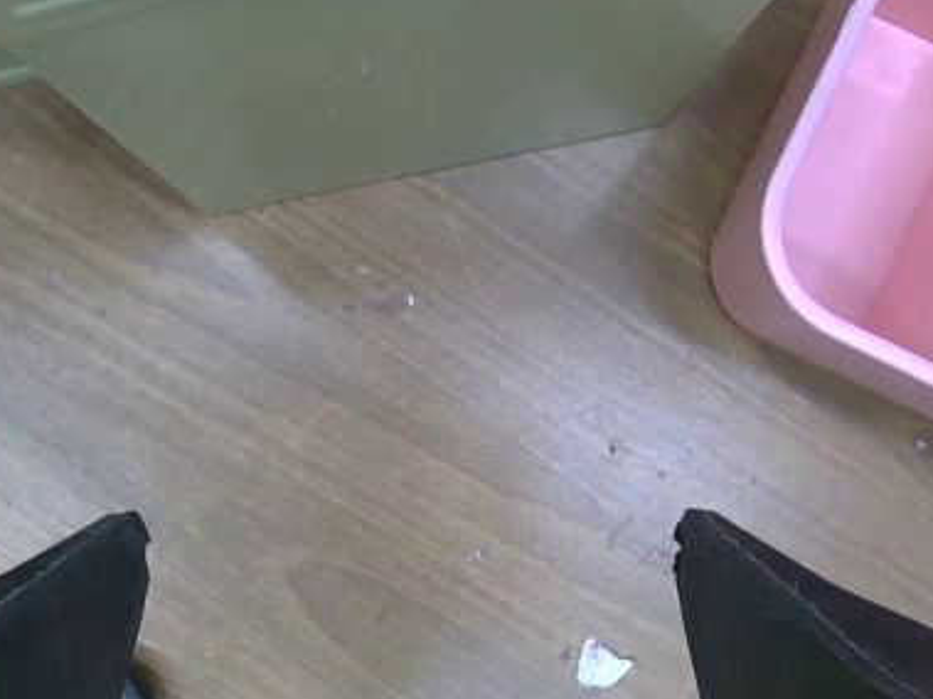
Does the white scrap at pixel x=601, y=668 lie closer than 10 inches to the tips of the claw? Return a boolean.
true
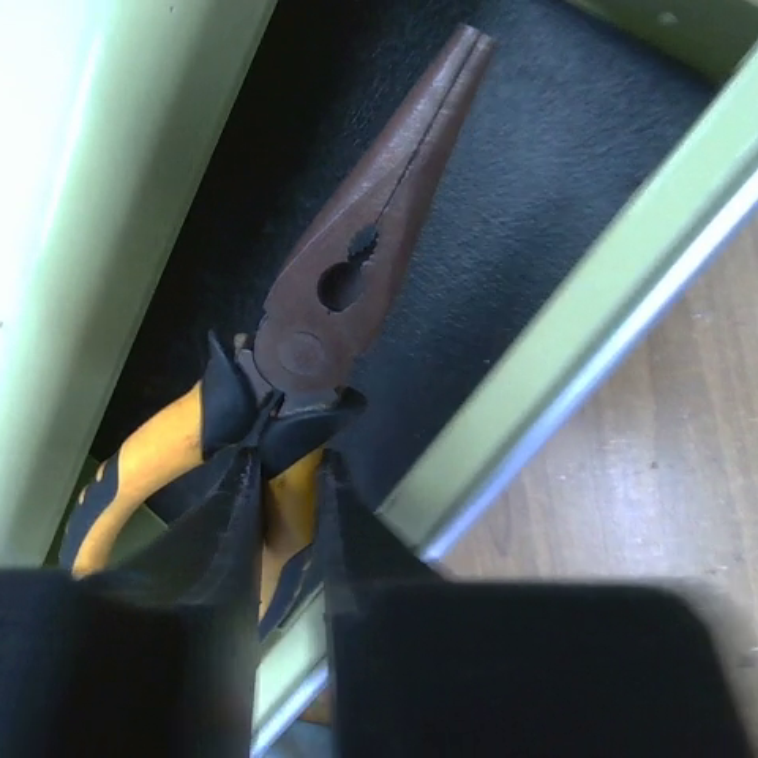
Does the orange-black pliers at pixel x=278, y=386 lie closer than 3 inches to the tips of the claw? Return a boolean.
true
